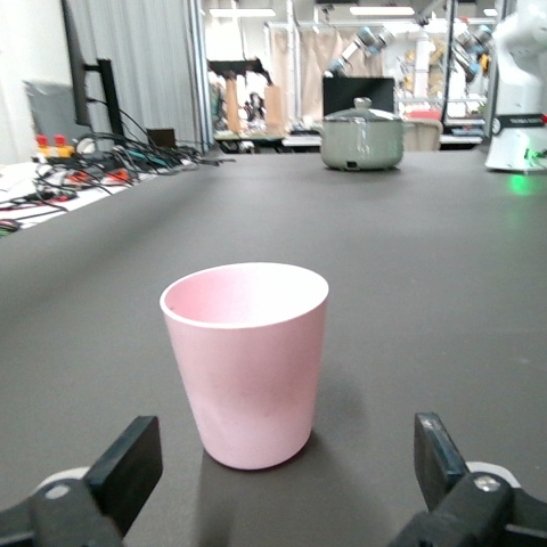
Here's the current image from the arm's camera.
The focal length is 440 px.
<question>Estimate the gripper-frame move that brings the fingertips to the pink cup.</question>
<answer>Left by 11 millimetres, up by 21 millimetres, forward by 18 millimetres.</answer>
